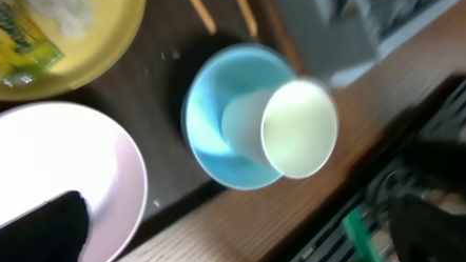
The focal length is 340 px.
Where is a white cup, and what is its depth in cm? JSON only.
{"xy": [279, 120], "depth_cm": 31.5}
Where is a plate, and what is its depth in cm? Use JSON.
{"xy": [52, 148], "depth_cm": 25.3}
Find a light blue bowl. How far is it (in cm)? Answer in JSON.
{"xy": [247, 68], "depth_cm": 32.3}
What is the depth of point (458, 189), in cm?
35.8
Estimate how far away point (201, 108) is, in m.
0.314
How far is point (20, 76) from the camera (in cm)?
24.6
